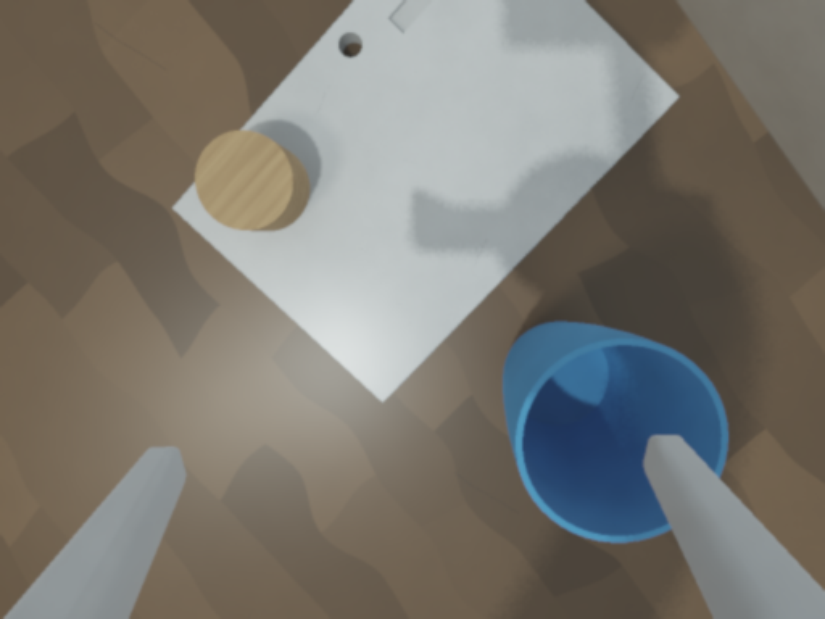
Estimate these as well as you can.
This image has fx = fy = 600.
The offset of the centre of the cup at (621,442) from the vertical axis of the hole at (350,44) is 20.5 cm.
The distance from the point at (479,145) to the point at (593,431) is 16.0 cm.
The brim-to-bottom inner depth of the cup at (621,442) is 10.9 cm.
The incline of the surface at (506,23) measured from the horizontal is 0°.
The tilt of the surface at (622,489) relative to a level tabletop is 86°.
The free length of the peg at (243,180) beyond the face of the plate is 4.0 cm.
